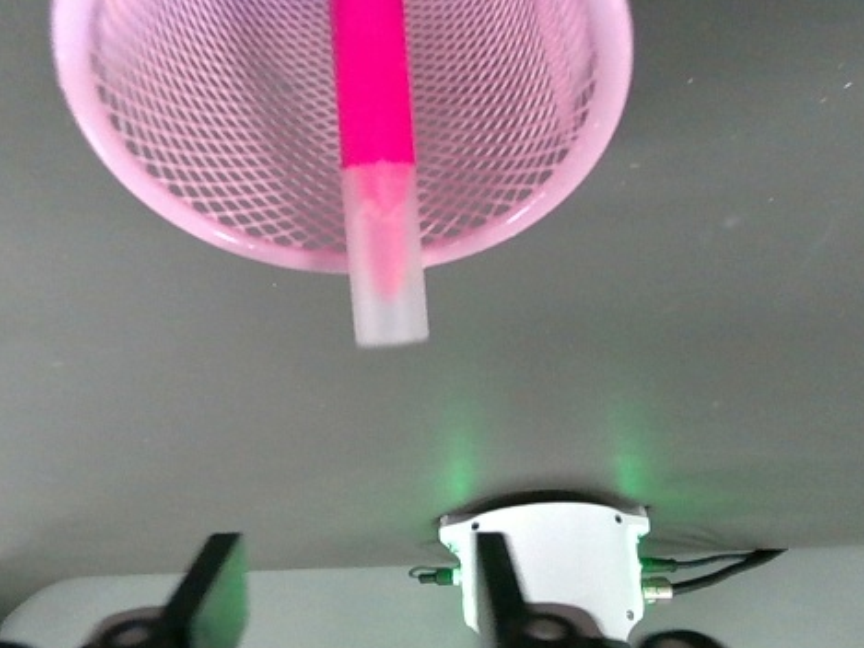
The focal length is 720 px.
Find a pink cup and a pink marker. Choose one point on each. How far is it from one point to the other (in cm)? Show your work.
Pink cup: pixel (177, 67), depth ≈ 14.5 cm
Pink marker: pixel (365, 85), depth ≈ 13.1 cm
Gap in the image plane ≈ 4.0 cm
Depth gap = 14.5 - 13.1 = 1.4 cm
Distance = √(gap in the image plane² + depth gap²) = √(4.0² + 1.4²) = 4.2 cm
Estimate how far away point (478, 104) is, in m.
0.160
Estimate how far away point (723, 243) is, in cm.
30.7
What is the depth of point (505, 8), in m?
0.160
